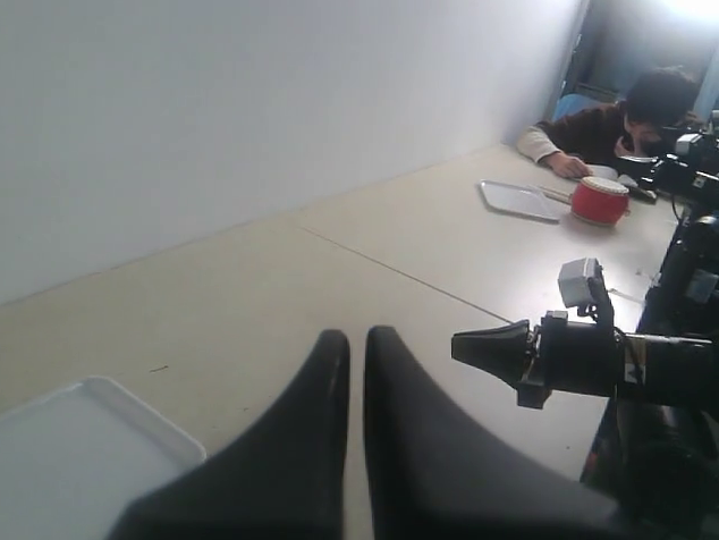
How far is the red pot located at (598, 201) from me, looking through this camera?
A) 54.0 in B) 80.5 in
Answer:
A
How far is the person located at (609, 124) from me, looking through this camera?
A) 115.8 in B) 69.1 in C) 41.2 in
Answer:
B
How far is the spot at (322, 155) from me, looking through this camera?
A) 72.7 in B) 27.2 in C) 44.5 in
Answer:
C
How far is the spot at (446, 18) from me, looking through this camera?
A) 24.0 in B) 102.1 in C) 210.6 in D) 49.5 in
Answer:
D
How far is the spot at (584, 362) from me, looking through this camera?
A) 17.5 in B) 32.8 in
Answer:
A
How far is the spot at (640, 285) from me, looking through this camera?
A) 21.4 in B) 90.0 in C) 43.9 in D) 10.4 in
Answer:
C
